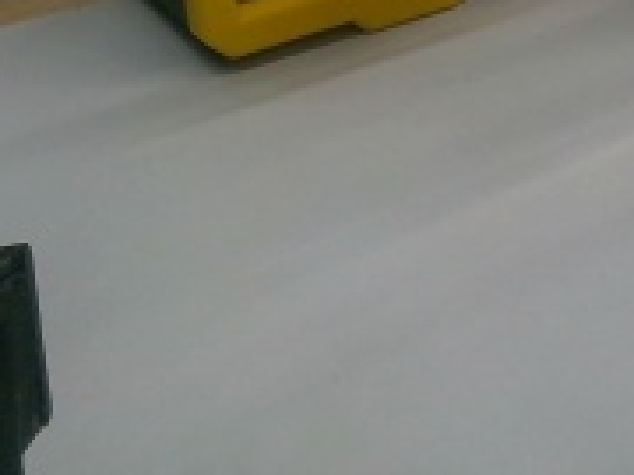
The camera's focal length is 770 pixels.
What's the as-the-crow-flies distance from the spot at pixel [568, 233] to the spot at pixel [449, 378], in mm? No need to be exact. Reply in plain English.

Just about 70 mm.

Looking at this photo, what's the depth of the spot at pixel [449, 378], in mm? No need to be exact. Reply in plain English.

Roughly 199 mm from the viewpoint.

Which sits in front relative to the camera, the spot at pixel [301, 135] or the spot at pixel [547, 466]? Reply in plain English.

The spot at pixel [547, 466] is nearer.

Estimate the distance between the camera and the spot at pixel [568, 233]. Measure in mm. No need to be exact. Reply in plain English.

Depth: 237 mm.

